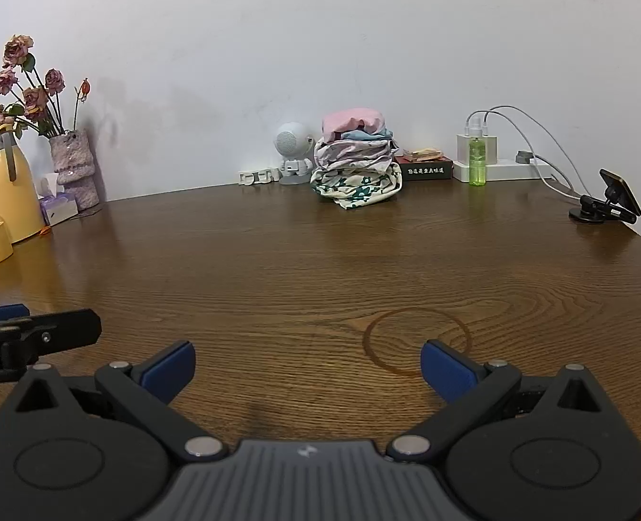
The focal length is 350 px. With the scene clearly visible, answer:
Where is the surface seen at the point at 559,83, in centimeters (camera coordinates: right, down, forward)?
(55.7, -40.5, 60.9)

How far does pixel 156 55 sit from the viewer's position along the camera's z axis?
2.519 ft

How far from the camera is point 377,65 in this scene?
69.7 cm

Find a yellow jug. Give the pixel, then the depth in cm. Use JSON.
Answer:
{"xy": [13, 188], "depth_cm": 64.6}

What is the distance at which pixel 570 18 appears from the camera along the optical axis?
1.728 feet

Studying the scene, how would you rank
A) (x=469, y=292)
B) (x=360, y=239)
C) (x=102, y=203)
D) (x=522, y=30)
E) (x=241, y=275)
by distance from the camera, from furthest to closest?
(x=102, y=203), (x=522, y=30), (x=360, y=239), (x=241, y=275), (x=469, y=292)

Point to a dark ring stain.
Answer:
[417,340]

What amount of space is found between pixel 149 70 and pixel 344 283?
857mm

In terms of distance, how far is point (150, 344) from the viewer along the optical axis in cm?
27.5

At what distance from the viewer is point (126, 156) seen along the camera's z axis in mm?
909

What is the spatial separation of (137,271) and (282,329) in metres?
0.256

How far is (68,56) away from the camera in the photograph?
2.613ft

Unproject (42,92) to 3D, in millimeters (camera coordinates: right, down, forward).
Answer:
(-765, -463, 671)

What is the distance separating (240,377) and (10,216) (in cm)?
87.6

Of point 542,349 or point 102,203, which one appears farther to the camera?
point 102,203

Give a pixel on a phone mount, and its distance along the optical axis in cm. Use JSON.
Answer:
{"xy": [607, 204], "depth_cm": 40.5}

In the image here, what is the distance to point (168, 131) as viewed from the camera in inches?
33.65

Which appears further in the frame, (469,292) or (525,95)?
(525,95)

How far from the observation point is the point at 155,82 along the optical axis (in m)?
0.800

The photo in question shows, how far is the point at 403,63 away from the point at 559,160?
1.417 feet

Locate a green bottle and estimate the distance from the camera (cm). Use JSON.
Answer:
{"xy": [477, 161], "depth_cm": 61.5}
